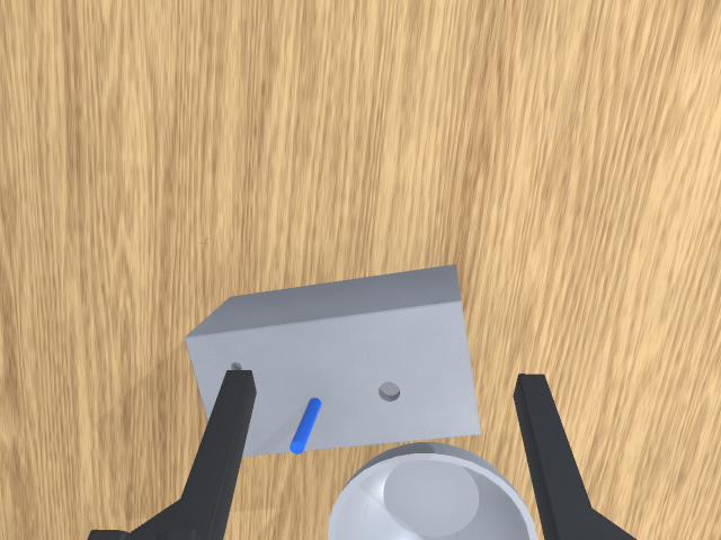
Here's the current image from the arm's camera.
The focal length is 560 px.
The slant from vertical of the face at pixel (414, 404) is 90 deg.
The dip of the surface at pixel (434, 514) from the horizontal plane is 0 deg.
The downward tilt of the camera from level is 73 deg.
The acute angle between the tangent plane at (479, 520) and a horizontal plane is 37 deg.
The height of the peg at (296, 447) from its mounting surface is 0.03 metres.
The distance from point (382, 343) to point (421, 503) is 0.11 metres.
